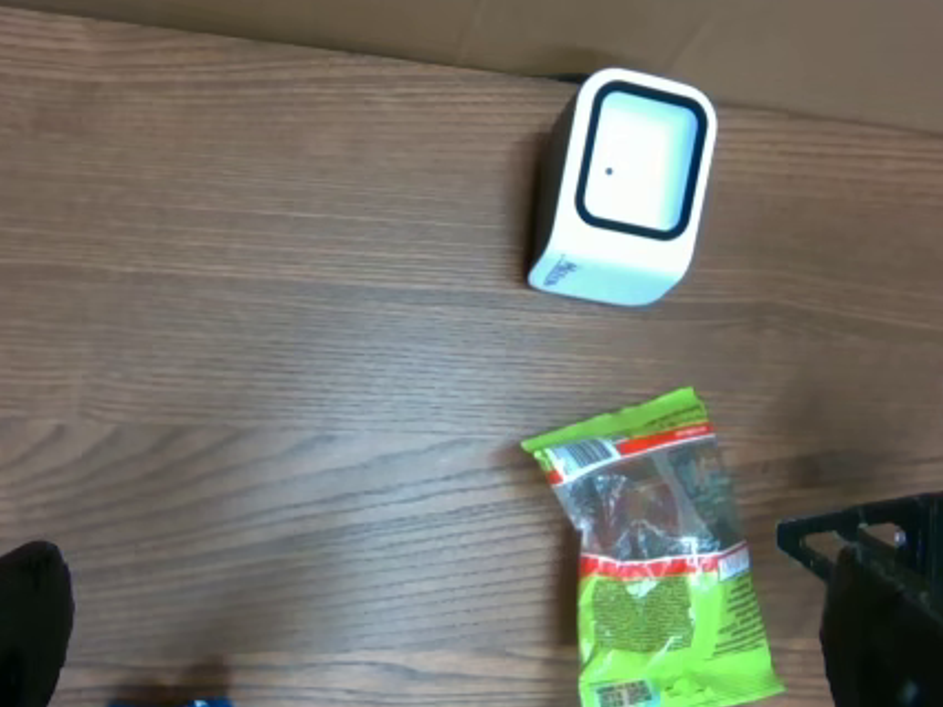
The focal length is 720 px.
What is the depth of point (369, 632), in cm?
39.7
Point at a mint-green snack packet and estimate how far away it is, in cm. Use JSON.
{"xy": [672, 646], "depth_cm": 38.5}
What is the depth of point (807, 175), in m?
0.54
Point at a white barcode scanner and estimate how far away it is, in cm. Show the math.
Pixel: (623, 177)
Endpoints: (600, 301), (642, 73)
Size in the image = √((642 - 600)² + (301 - 73)²) = 232 px
True size ≈ 13.9 cm
Distance from the camera = focal length · true size / size in the image = 720 · 13.9 / 232 = 43.1 cm
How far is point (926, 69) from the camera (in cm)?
49.8
